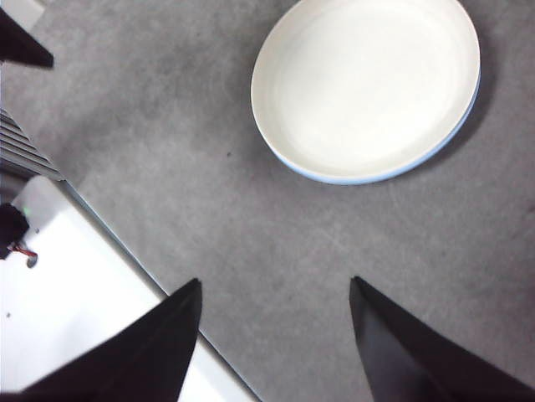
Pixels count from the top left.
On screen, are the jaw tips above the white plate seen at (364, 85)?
no
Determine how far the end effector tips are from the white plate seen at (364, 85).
286 mm
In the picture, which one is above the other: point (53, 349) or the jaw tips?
the jaw tips
